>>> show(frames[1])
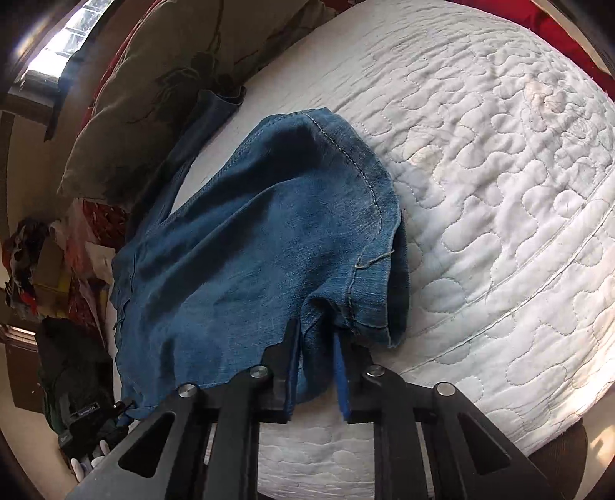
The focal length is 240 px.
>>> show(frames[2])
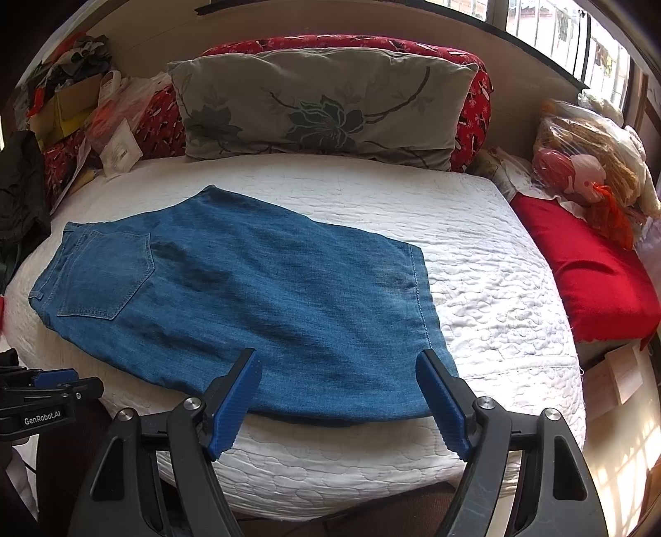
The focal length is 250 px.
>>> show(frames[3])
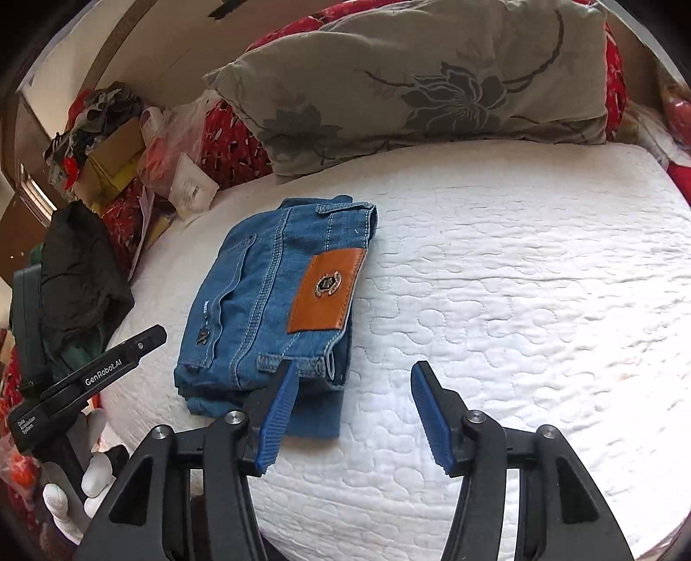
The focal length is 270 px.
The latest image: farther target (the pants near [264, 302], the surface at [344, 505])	pants near [264, 302]
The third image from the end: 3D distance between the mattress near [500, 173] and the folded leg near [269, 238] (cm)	15.6
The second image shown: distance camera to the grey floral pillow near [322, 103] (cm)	40.8
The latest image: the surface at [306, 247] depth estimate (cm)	24.3
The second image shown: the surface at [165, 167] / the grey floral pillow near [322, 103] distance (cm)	40.4
